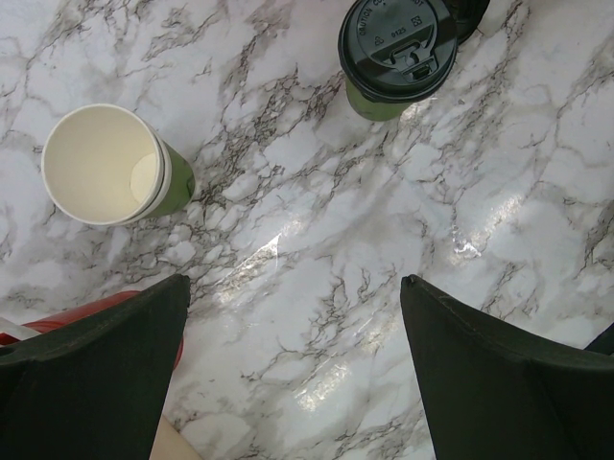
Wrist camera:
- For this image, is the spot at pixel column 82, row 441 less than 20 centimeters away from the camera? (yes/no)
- Yes.
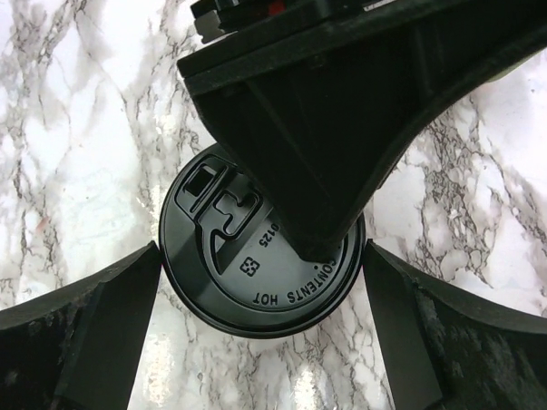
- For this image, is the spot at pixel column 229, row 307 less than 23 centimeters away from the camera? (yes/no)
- Yes.
